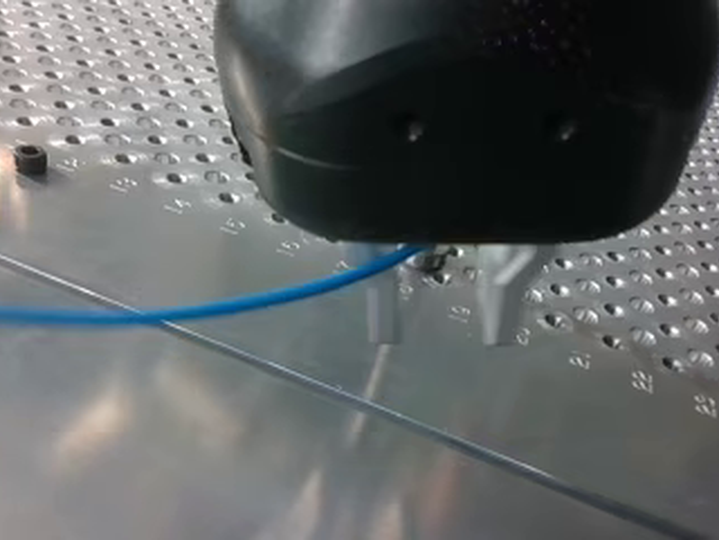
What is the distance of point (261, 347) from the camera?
18.5cm

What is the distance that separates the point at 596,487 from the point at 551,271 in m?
0.099

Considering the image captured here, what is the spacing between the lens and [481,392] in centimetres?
18.9

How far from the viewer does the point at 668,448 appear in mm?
186

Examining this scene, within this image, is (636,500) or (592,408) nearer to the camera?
(636,500)

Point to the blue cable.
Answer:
(187,311)

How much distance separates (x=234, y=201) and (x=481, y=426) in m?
0.120

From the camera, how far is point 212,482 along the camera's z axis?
0.481 ft

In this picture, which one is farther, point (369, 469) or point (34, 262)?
point (34, 262)

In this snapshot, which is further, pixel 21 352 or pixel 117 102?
pixel 117 102

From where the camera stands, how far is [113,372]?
0.546ft

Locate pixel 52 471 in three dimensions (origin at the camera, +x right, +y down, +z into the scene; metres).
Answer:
(-0.062, 0.041, 0.141)

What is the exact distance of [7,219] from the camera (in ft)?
0.673

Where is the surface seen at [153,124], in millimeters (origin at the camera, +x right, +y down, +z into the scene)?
(-81, -57, 275)

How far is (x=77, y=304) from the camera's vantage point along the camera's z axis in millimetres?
183

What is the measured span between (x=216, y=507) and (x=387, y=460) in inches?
1.63

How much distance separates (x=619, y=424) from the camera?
190 millimetres

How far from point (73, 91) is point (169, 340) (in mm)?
151
